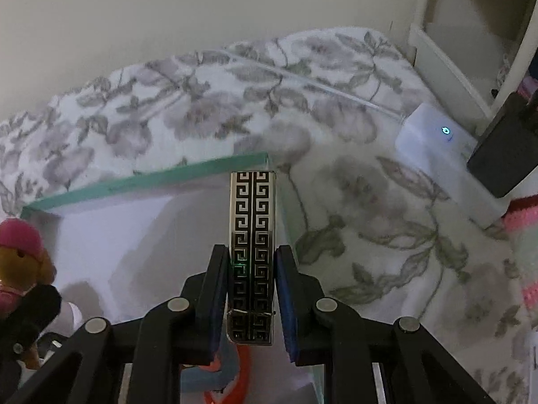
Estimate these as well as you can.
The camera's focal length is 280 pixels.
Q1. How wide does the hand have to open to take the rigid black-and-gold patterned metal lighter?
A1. 0.018 m

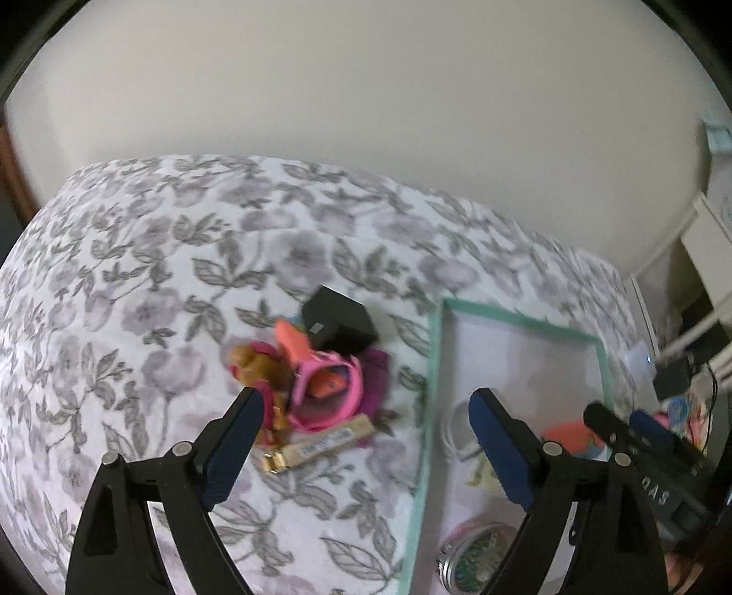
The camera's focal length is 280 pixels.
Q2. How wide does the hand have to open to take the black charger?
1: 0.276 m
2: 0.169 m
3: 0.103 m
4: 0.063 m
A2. 4

